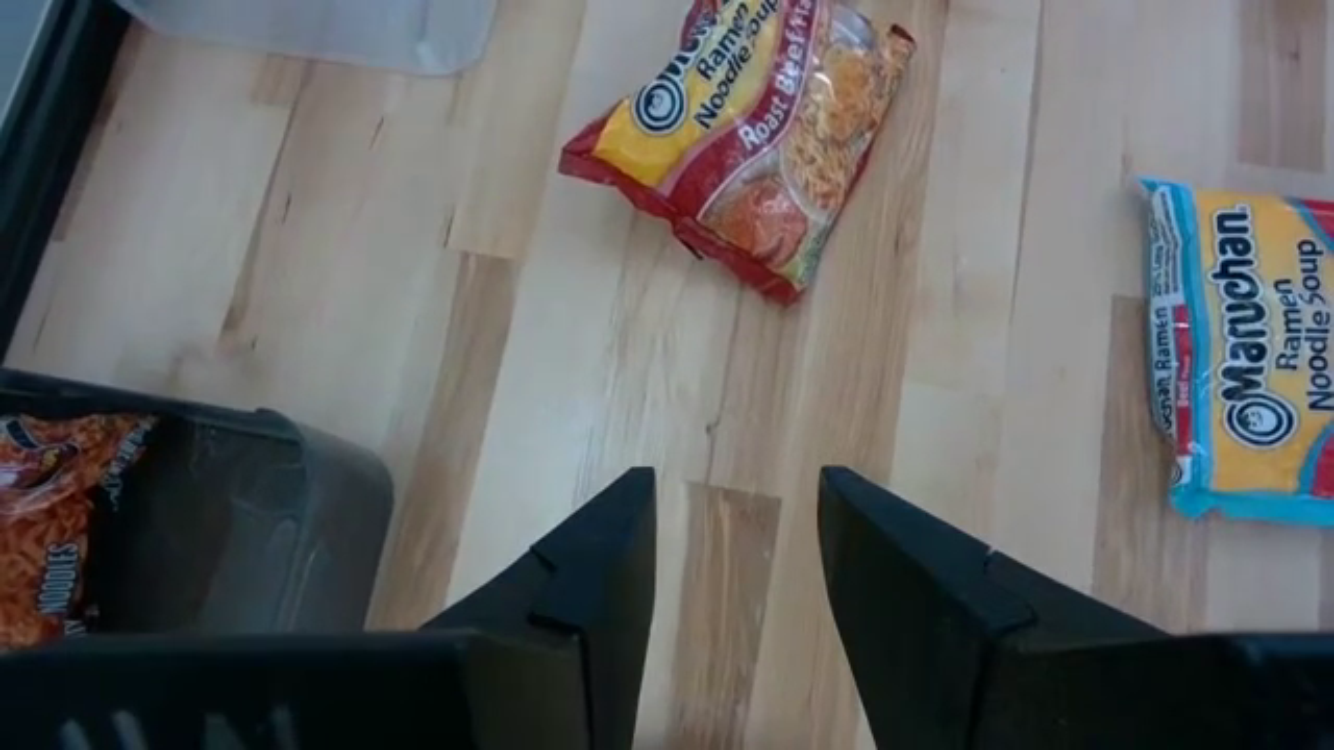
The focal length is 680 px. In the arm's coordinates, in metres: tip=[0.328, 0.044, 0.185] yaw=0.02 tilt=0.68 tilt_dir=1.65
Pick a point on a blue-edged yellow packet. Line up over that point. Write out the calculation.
Blue-edged yellow packet: at (1239, 246)
Spot straight below the gripper: (723, 571)
Offset right in the image ≈ 0.212 m
Offset up in the image ≈ 0.122 m
Image right, in the arm's axes = (cos(yaw), sin(yaw)) = (cos(0.02), sin(0.02)) = (1.000, 0.020)
Image up, in the arm's axes = (-sin(yaw), cos(yaw)) = (-0.020, 1.000)
Move = offset right · image right + offset up · image up = 0.212 · (1.000, 0.020) + 0.122 · (-0.020, 1.000) = (0.210, 0.126) m
New position = tip + move = (0.328, 0.044) + (0.210, 0.126) = (0.538, 0.170) m
Length of the move = √(0.210² + 0.126²) = 0.245 m
Already lined up (within 0.02 m)? 0.245 ≥ 0.02, so no
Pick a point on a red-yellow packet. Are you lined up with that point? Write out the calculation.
Red-yellow packet: at (730, 148)
Spot straight below the gripper: (723, 571)
Offset right in the image ≈ 0.007 m
Offset up in the image ≈ 0.159 m
Image right, in the arm's axes = (cos(yaw), sin(yaw)) = (cos(0.02), sin(0.02)) = (1.000, 0.020)
Image up, in the arm's axes = (-sin(yaw), cos(yaw)) = (-0.020, 1.000)
Move = offset right · image right + offset up · image up = 0.007 · (1.000, 0.020) + 0.159 · (-0.020, 1.000) = (0.004, 0.159) m
New position = tip + move = (0.328, 0.044) + (0.004, 0.159) = (0.332, 0.203) m
Length of the move = √(0.004² + 0.159²) = 0.159 m
Lined up (within 0.02 m)? 0.159 ≥ 0.02, so no
